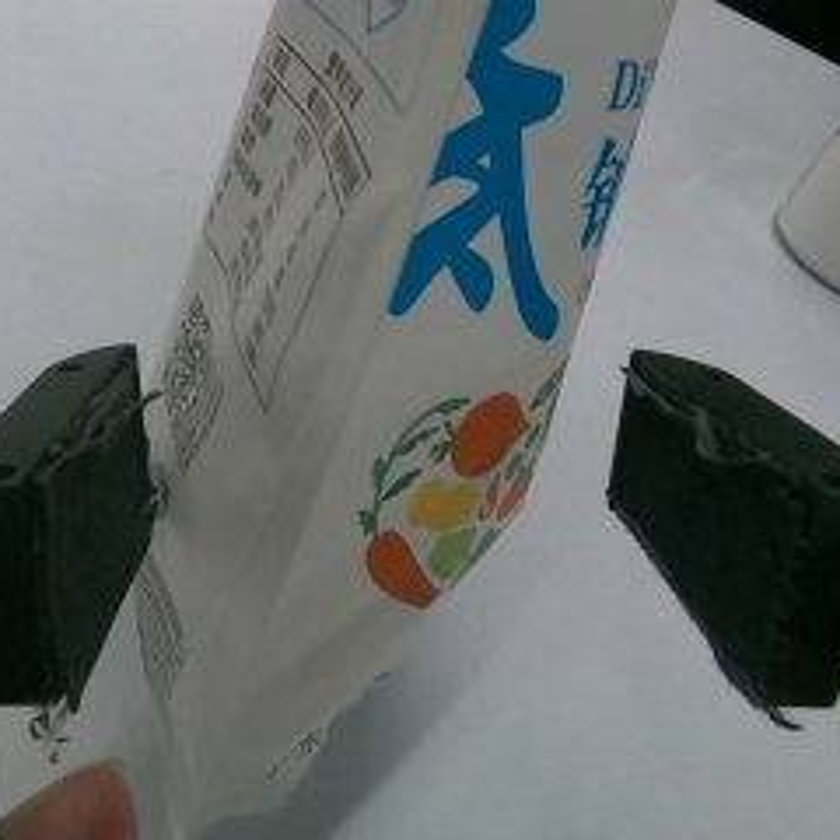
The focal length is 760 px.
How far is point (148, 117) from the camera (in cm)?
27.5
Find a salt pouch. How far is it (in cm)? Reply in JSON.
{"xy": [362, 376], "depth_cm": 8.6}
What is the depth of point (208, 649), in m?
0.11
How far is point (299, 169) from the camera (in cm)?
8.8
